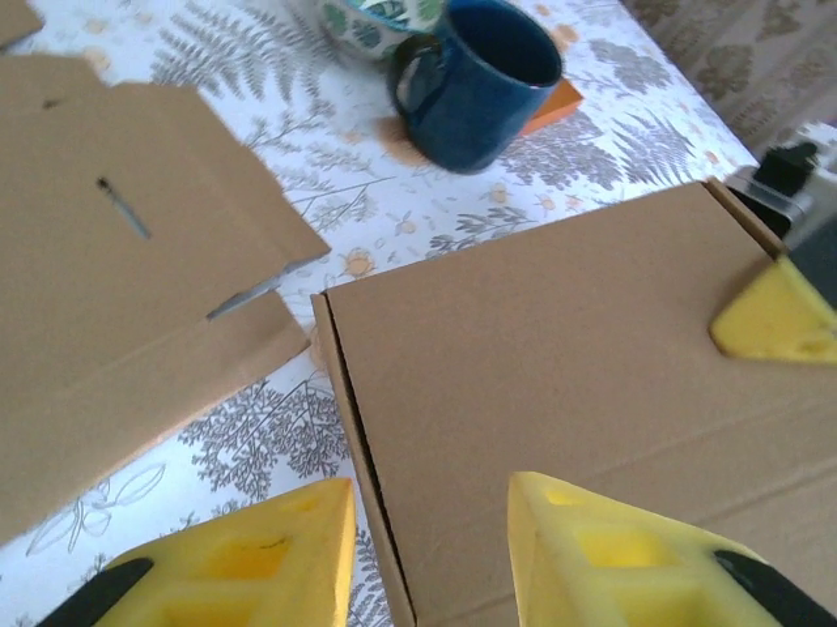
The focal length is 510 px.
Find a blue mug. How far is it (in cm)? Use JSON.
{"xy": [466, 84], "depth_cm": 31.1}
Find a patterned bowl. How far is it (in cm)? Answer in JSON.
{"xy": [368, 26], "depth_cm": 33.9}
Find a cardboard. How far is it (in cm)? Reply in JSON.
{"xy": [551, 349], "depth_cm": 20.4}
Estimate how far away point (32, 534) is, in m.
0.183
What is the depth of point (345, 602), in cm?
8.8
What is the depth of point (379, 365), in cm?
20.5
